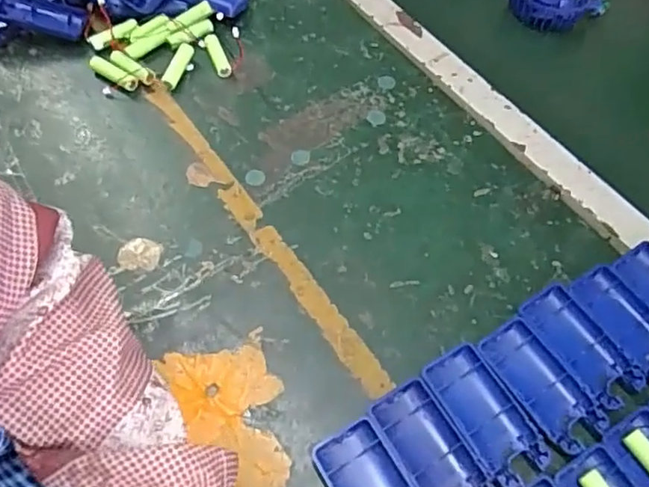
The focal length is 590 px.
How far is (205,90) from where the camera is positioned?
1.870 feet

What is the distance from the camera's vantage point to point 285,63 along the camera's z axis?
1.949ft

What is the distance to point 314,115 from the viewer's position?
559 millimetres

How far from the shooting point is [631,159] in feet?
2.49

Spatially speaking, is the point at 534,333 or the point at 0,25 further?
the point at 0,25

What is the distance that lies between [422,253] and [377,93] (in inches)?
7.22

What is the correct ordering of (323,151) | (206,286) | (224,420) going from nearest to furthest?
(224,420) → (206,286) → (323,151)

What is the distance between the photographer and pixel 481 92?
0.58m

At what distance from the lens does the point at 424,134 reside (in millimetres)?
550

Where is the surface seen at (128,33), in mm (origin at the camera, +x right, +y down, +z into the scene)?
(-196, -213, 595)

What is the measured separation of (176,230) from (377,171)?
0.18 m

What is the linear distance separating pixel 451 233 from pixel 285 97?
21.0cm

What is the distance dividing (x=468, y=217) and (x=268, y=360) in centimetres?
20.6

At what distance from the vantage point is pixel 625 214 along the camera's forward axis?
497mm

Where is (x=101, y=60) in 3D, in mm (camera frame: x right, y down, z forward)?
(-214, -178, 573)

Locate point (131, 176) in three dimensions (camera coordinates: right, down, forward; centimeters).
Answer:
(-16.8, -6.0, 52.6)

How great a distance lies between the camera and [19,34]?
1.941ft

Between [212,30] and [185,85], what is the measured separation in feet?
0.24

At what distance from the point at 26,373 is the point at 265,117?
0.32 metres

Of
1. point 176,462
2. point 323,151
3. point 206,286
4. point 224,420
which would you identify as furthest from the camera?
point 323,151

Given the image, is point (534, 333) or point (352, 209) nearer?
point (534, 333)

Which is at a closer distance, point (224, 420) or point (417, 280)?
point (224, 420)

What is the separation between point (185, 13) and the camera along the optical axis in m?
0.59
